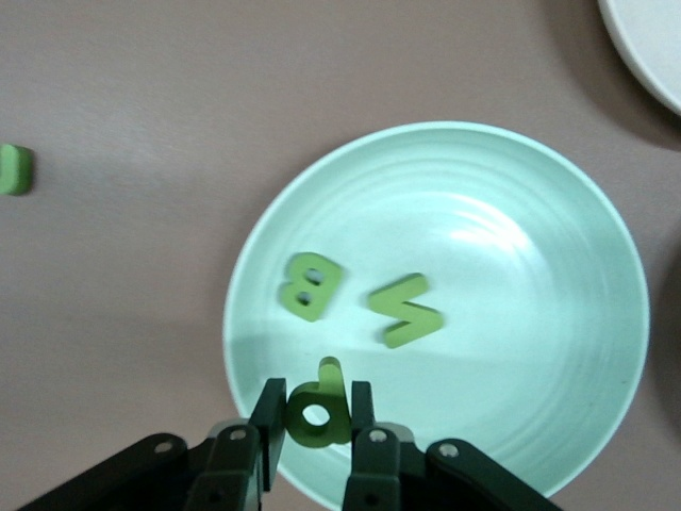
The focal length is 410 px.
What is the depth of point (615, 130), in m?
0.20
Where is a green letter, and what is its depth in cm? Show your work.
Position in the image: (419, 322)
Opposite edges: (393, 283), (417, 337)
Span in the image = √((417 − 393)² + (337 − 283)²) = 59 px
True span ≈ 3.0 cm
Distance from the camera = focal length × true span / span in the image = 410 × 3.0 / 59 = 20.8 cm
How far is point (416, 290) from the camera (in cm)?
20.4
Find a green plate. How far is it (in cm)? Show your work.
Position in the image: (528, 375)
Opposite edges: (249, 238), (646, 344)
Span in the image = √((646 − 249)² + (344 − 238)²) = 411 px
True span ≈ 19.4 cm
Distance from the camera = focal length × true span / span in the image = 410 × 19.4 / 411 = 19.4 cm
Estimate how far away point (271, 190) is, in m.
0.21
